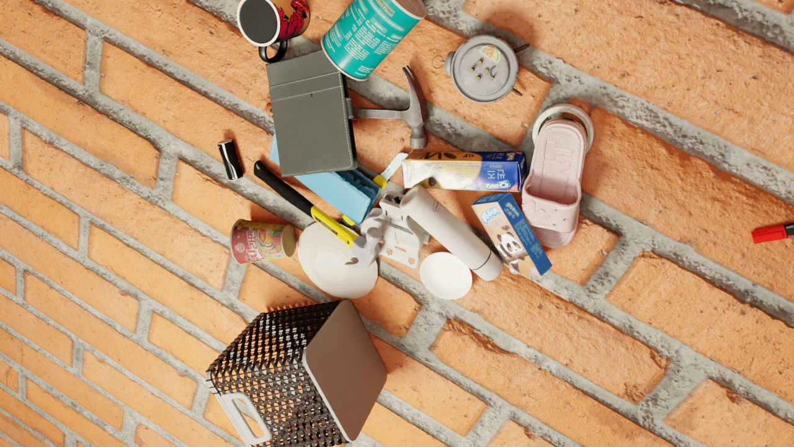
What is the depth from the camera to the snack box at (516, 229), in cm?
98.2
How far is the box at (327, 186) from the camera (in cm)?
109.2
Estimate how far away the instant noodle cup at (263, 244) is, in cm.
119.9
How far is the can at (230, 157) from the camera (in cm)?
117.3
